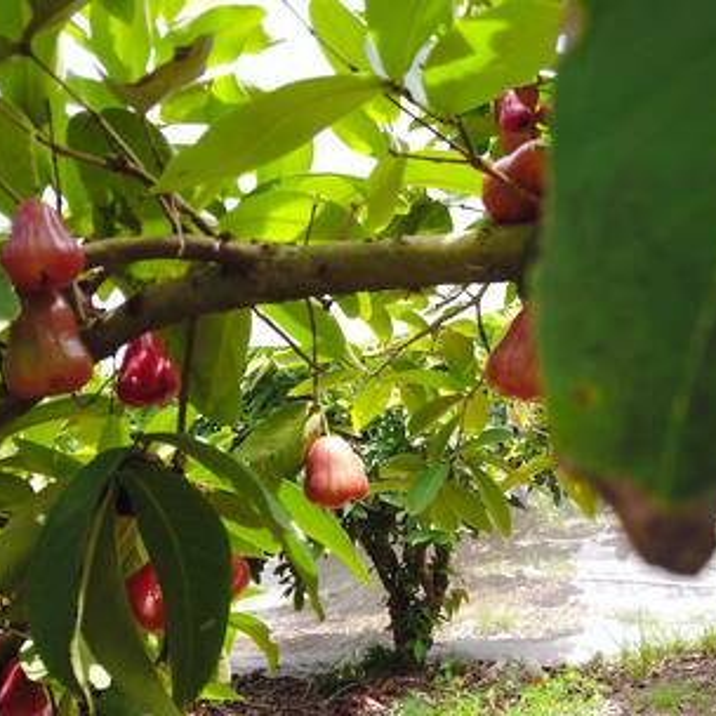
### Let me check the distance from the thick brown branch @ (255, 288) to the green leaf @ (67, 566).
About 14.1 cm, straight-line.

### Depth to the thick brown branch @ (255, 288), please.
Around 57.7 cm.

### camera to the green leaf @ (67, 566) distance pls
About 60.3 cm.

